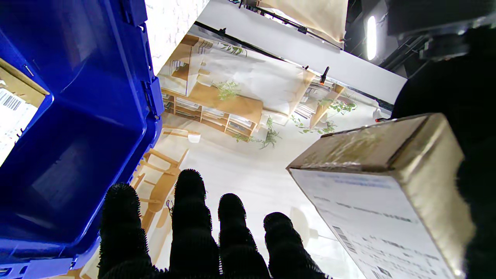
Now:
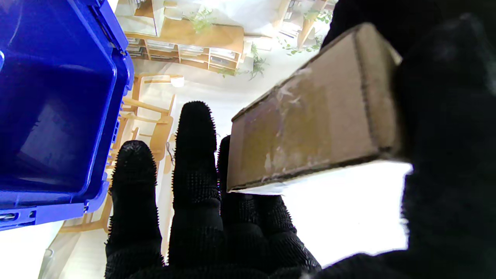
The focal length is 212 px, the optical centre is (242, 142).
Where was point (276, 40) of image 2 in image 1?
[291, 118]
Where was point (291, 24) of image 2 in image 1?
[306, 107]
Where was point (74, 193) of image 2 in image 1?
[67, 244]
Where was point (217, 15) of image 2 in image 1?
[242, 88]
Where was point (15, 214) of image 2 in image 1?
[8, 269]
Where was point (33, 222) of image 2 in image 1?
[20, 278]
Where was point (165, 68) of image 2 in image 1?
[186, 124]
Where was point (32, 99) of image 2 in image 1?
[63, 140]
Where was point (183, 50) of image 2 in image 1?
[206, 111]
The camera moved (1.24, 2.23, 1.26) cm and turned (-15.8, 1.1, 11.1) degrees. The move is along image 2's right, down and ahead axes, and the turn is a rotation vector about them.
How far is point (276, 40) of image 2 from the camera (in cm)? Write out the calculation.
In image 1: (291, 118)
Lens distortion: small
Corrected for the turn = (291, 118) rotated by (15.8, -1.1, -11.1) degrees = (279, 46)
Parallax in y = 46 - 40 = 6 px, too small to triangulate
Depth ≈ 93.7 cm
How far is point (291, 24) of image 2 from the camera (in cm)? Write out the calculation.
In image 1: (306, 107)
Lens distortion: small
Corrected for the turn = (306, 107) rotated by (15.8, -1.1, -11.1) degrees = (293, 30)
Parallax in y = 30 - 24 = 6 px, too small to triangulate
Depth ≈ 96.7 cm
